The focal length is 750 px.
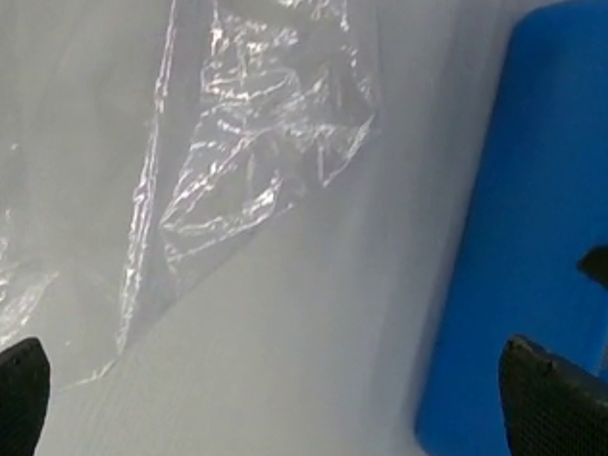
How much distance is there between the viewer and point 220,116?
0.374m

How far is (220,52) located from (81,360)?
0.161m

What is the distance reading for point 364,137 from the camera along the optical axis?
1.479 ft

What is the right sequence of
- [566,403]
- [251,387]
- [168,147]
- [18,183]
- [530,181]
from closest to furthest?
[566,403] → [18,183] → [168,147] → [251,387] → [530,181]

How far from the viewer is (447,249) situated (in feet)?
1.747

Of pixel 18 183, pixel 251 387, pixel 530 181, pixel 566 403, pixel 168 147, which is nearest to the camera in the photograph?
pixel 566 403

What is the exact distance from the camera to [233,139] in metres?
0.382

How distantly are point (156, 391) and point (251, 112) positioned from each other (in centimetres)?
15.0

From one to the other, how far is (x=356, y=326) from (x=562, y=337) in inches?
4.93

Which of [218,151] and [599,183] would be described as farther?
[599,183]

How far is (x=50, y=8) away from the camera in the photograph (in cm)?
30.4

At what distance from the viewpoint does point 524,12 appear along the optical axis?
546 mm

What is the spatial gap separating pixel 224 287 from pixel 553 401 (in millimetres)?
287

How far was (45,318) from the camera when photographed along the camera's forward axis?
1.072 feet

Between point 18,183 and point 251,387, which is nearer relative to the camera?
point 18,183

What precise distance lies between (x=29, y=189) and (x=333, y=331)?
0.217m

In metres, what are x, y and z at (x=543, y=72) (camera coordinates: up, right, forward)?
(0.104, 0.159, 0.511)

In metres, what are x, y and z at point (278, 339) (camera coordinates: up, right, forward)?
(-0.063, -0.016, 0.430)

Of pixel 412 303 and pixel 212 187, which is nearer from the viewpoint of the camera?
pixel 212 187

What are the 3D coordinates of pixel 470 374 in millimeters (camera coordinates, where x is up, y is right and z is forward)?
(-99, 112, 514)

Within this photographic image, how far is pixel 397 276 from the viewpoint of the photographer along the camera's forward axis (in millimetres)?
497

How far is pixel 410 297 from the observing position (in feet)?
1.677

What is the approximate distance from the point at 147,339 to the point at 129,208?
0.220ft
